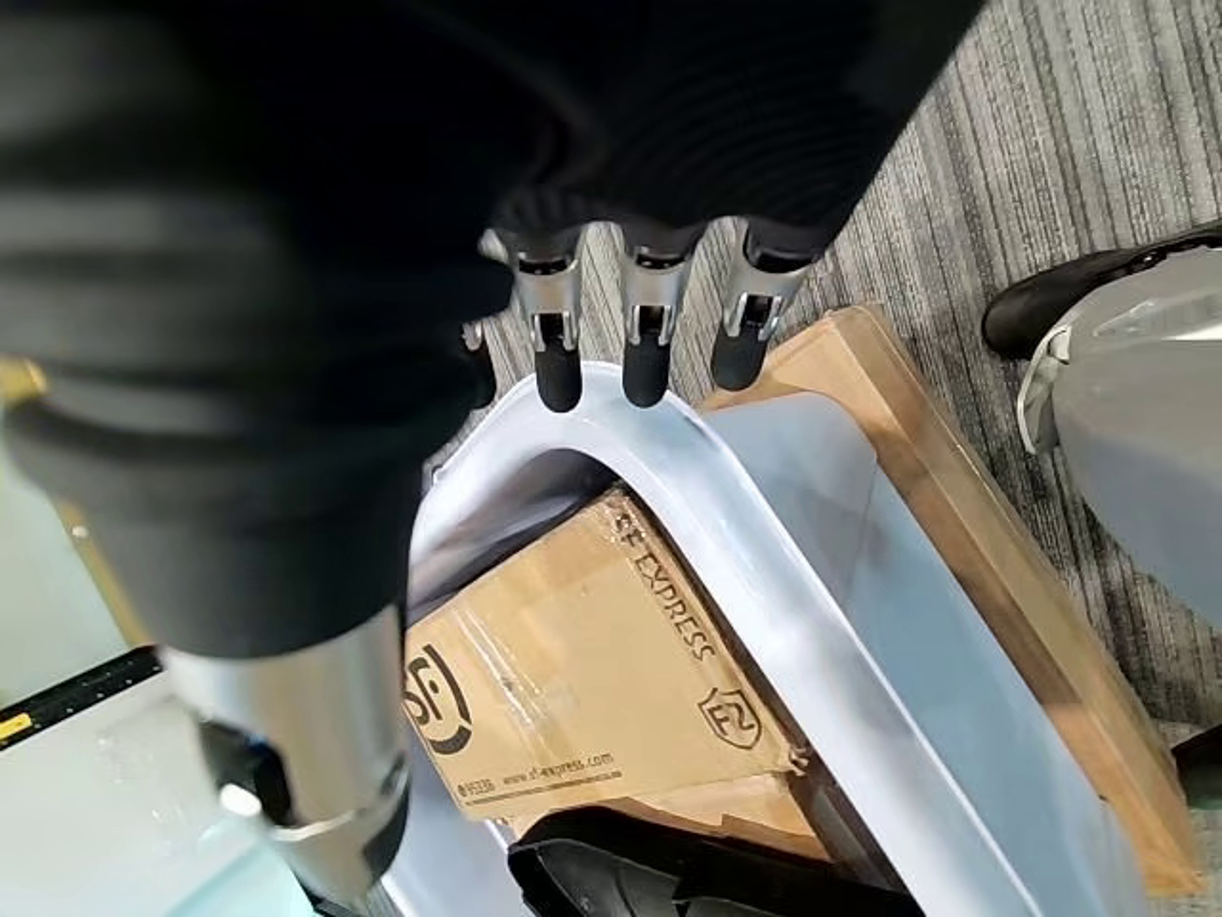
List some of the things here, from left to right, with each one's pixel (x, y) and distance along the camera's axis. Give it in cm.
- brown cardboard box: [589, 665]; 30.3 cm
- wooden board: [852, 356]; 42.7 cm
- black shoe: [1016, 319]; 48.5 cm

